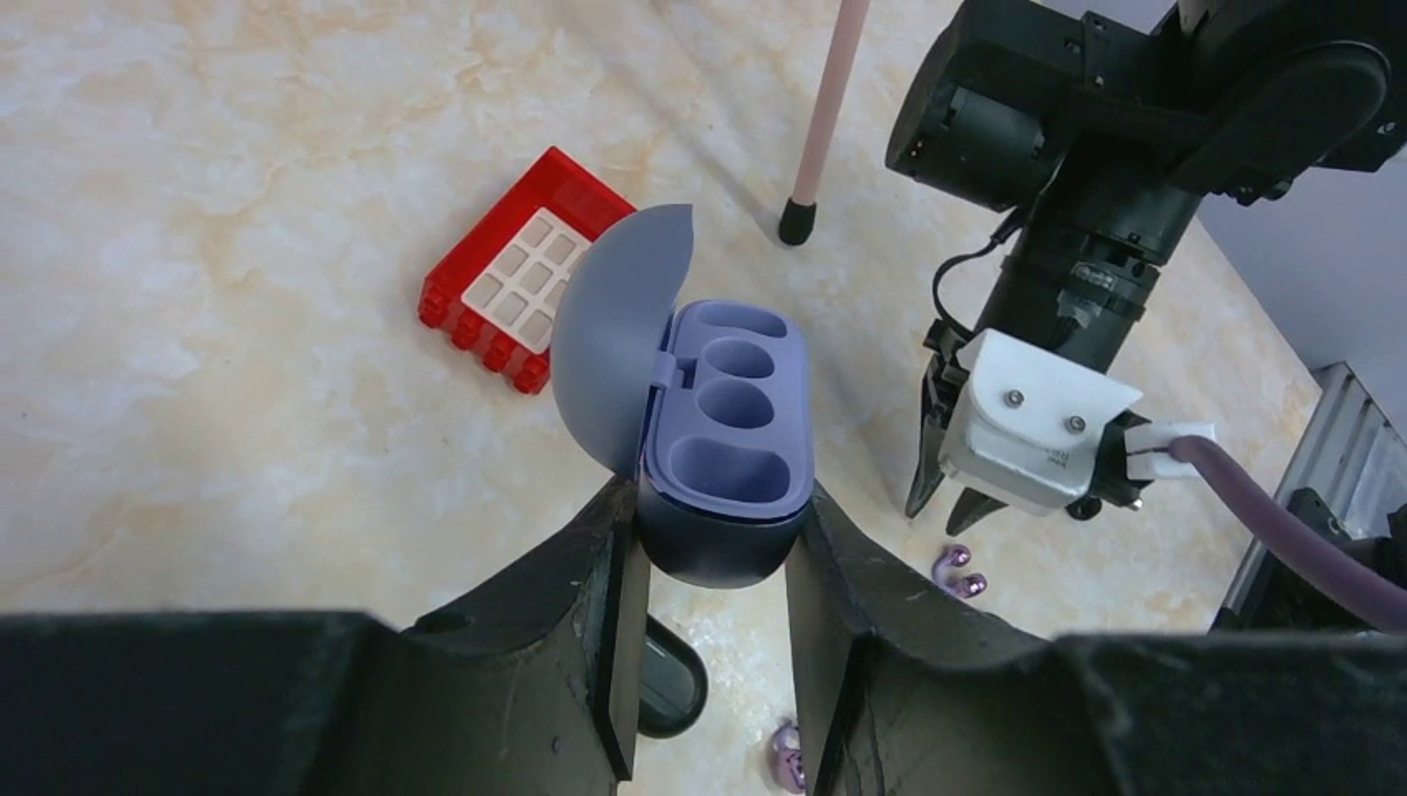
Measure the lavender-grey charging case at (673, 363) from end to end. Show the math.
True size ~ 5.8 cm
Opposite edges: (596, 240), (790, 547)
Apparent size = sqrt((790 - 596)**2 + (547 - 240)**2) = 363 px
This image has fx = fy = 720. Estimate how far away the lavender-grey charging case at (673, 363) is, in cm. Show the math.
Distance from the camera = focal length * true size / apparent size = 720 * 5.8 / 363 = 11.5 cm
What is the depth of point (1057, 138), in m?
0.263
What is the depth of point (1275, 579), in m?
0.519
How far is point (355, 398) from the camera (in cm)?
29.2
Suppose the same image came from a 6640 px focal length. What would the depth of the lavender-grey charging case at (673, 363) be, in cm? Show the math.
Distance from the camera = focal length * true size / apparent size = 6640 * 5.8 / 363 = 106.1 cm
